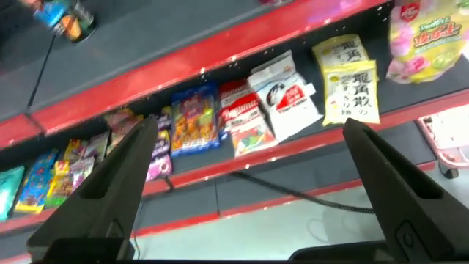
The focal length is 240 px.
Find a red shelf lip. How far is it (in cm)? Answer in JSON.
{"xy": [303, 15], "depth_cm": 29.7}
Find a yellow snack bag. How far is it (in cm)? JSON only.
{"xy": [349, 78], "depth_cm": 65.5}
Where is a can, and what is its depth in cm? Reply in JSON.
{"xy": [64, 15], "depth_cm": 39.6}
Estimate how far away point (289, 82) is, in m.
0.678
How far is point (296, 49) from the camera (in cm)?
75.4
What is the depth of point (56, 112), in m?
0.379
